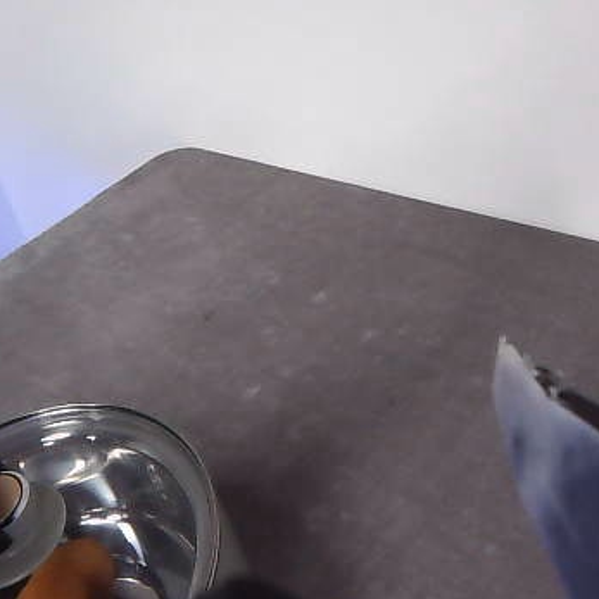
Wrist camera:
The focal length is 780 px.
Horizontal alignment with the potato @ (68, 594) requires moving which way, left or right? Left.
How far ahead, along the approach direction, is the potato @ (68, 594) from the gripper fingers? 9.8 inches along the approach axis.
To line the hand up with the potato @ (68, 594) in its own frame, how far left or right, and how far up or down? The gripper should go 3.9 inches left and 12.2 inches down.
